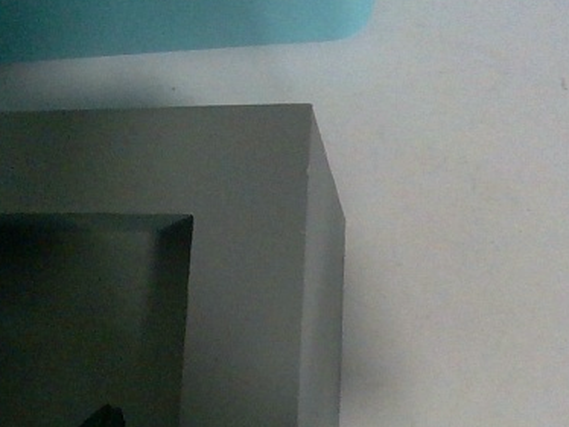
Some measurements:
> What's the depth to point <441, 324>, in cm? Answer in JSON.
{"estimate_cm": 17.8}
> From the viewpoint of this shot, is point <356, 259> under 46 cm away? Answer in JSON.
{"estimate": true}
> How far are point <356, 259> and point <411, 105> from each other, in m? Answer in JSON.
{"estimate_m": 0.053}
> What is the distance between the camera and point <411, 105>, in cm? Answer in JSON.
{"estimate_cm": 19.6}
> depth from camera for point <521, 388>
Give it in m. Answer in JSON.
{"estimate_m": 0.170}
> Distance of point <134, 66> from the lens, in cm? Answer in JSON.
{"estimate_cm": 21.4}
